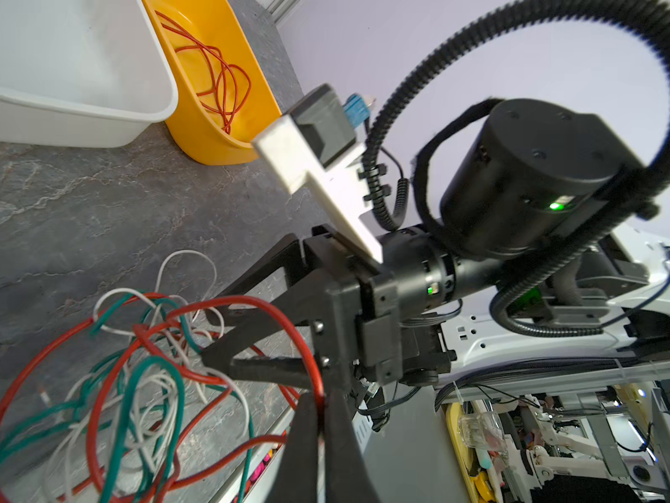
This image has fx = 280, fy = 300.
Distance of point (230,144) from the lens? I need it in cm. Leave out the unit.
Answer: 29.3
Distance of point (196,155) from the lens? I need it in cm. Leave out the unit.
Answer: 30.5
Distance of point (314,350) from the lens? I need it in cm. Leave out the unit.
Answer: 14.7
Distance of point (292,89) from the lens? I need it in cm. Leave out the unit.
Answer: 64.1
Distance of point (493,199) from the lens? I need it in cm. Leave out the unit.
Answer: 14.6
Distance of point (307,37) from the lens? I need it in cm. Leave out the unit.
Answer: 72.5
